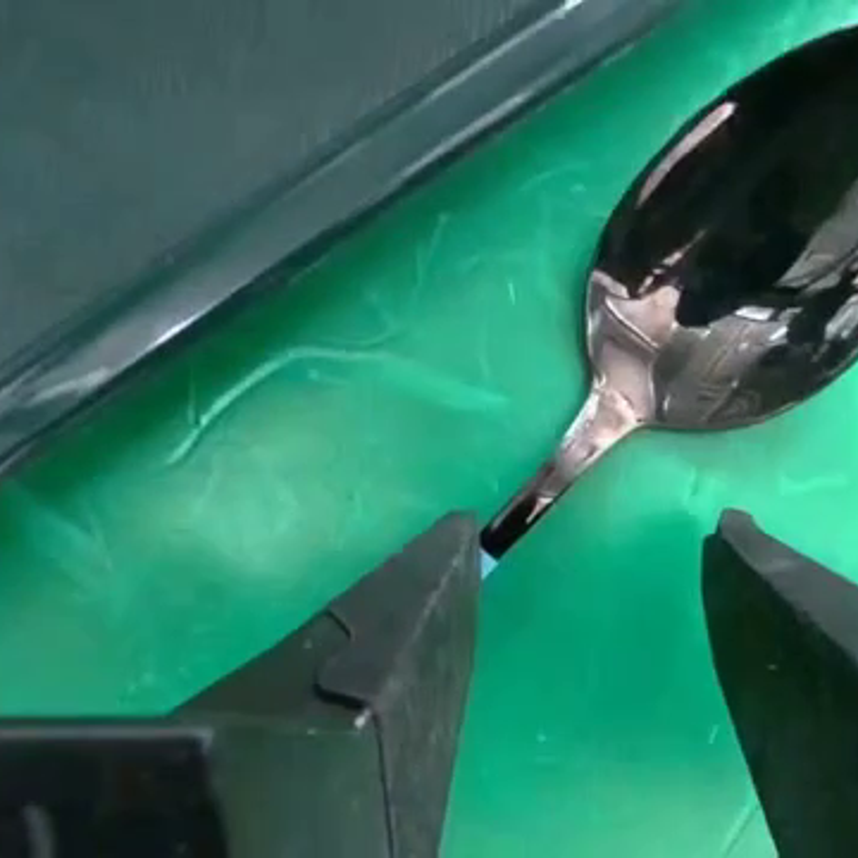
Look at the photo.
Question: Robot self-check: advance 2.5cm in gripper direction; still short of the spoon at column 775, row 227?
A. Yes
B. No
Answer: B

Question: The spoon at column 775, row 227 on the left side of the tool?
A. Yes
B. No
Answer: B

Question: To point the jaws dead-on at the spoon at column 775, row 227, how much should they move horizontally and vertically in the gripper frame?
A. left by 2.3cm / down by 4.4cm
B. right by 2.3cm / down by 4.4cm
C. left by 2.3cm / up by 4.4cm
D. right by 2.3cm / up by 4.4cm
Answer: D

